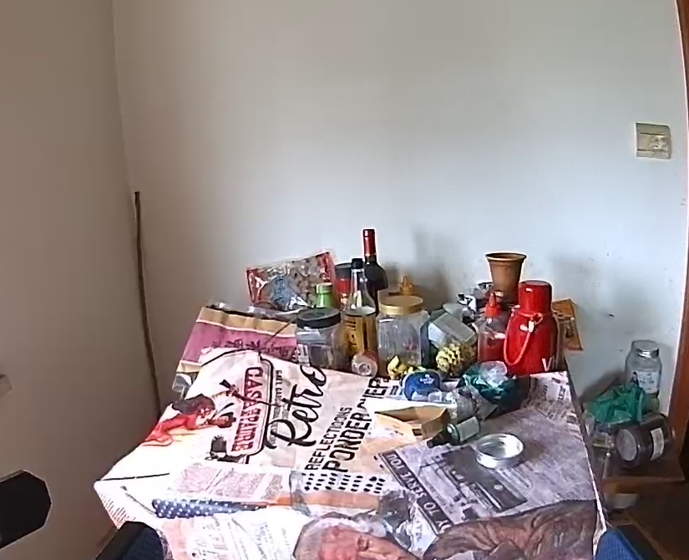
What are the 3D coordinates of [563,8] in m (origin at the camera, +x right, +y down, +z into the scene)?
(0.486, -0.665, 1.012)

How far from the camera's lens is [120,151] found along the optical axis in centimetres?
138.6

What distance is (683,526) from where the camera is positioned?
2.541 feet

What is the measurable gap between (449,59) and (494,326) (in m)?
0.64

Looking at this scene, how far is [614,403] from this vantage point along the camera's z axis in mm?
1025

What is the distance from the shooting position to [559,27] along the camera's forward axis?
1026 millimetres

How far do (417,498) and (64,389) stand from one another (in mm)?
964

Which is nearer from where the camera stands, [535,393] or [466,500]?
[466,500]

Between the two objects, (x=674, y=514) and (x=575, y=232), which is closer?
(x=674, y=514)

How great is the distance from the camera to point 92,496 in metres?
1.17

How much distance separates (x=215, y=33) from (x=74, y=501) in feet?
4.17

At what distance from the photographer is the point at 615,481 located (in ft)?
3.20

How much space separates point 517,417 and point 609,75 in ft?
2.69

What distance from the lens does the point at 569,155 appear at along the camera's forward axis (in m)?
1.10

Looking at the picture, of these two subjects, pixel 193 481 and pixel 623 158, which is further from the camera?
pixel 623 158

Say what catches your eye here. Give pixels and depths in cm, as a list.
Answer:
- newspaper-print tablecloth [257,494]: 66.5 cm

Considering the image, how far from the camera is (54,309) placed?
1136 millimetres

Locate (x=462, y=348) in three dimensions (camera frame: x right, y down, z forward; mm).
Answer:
(231, 132, 987)
